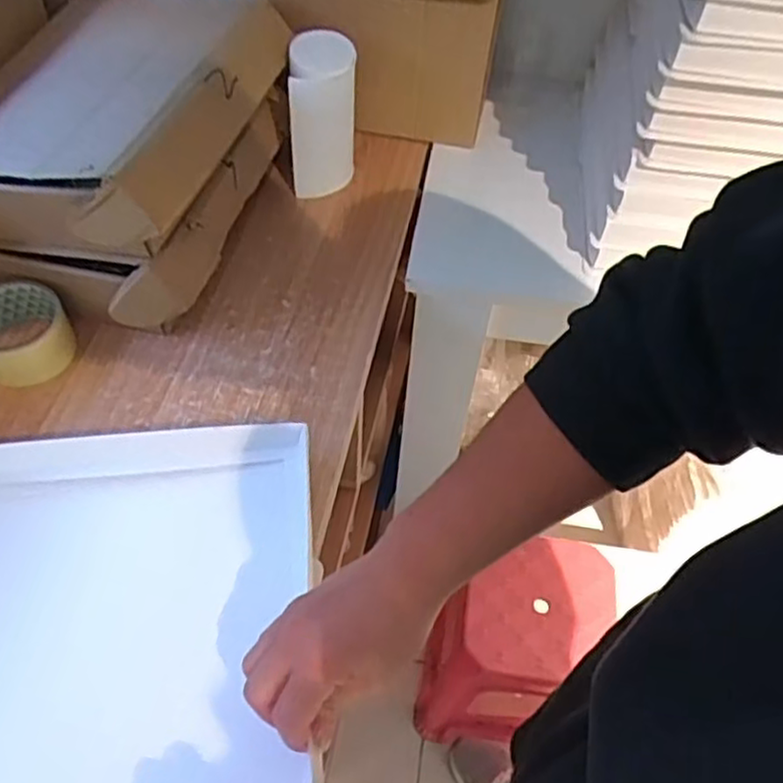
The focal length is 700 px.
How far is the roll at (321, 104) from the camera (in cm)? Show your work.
Edges: (322, 29), (319, 198)
Physical span ≈ 17.6 cm
Span in the image = √((322 − 319)² + (198 − 29)²) = 169 px
Distance = focal length × physical span / span in the image = 700 × 17.6 / 169 = 72.9 cm
